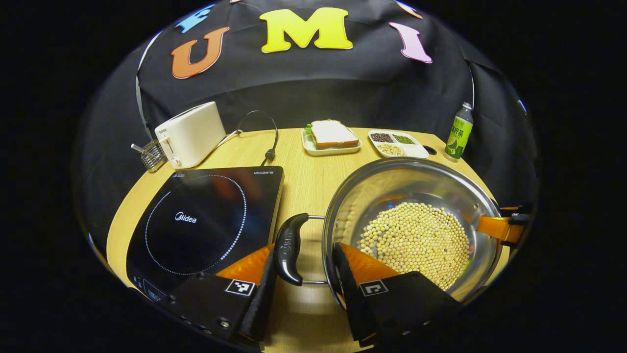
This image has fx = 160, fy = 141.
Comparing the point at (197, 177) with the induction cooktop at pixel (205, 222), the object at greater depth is the point at (197, 177).
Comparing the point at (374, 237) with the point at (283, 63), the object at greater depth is the point at (283, 63).
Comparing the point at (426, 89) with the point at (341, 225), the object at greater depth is the point at (426, 89).
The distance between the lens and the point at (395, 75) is 42 cm.
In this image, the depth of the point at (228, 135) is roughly 51 cm.
